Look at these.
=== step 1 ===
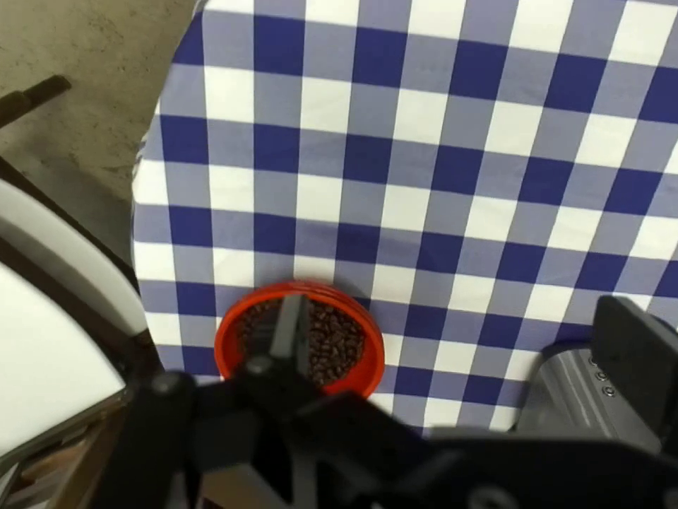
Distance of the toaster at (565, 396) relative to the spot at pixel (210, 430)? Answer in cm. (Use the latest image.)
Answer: 48.9 cm
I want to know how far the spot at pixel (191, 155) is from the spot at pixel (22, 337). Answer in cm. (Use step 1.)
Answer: 59.1 cm
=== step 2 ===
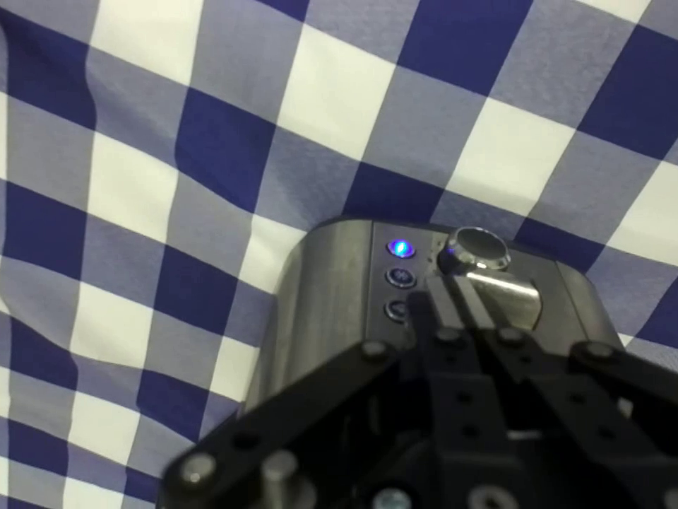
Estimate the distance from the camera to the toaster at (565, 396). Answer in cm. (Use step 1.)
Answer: 51.4 cm
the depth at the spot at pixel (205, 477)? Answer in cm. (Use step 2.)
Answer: 8.4 cm
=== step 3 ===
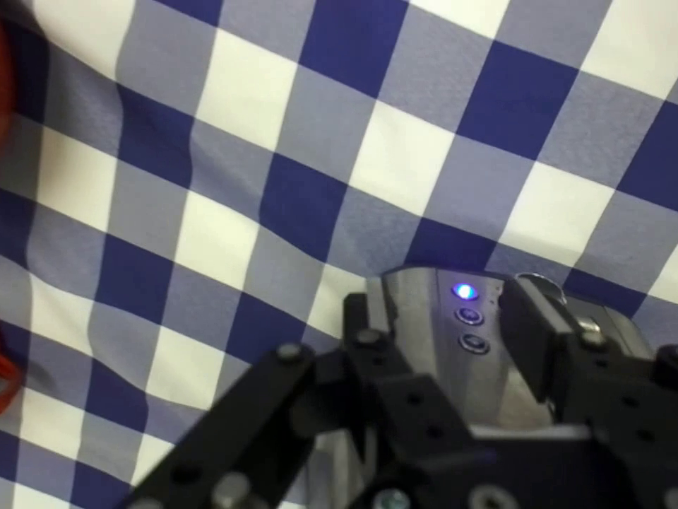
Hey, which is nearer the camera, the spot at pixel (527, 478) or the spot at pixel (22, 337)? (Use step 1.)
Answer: the spot at pixel (527, 478)
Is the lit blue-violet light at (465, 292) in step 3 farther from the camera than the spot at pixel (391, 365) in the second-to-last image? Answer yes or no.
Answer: yes
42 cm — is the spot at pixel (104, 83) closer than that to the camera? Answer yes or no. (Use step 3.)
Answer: yes
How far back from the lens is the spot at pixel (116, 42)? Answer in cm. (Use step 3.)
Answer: 26.1 cm
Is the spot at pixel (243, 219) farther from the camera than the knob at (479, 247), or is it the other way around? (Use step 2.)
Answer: the spot at pixel (243, 219)
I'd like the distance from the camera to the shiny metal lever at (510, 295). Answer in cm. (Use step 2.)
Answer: 18.8 cm
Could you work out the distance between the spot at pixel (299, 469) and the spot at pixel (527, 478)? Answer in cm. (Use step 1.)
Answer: 4.2 cm
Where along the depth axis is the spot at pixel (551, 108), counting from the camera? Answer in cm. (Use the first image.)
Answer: 44.2 cm
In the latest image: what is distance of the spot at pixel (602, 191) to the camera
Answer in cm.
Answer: 25.6 cm
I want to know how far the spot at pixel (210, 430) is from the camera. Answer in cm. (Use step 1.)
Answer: 11.0 cm
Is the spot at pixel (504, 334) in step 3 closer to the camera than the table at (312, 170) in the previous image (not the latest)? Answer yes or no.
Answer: yes
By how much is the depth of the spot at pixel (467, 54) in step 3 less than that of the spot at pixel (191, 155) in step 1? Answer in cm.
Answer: 24.3 cm
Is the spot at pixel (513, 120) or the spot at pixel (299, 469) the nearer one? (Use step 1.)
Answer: the spot at pixel (299, 469)
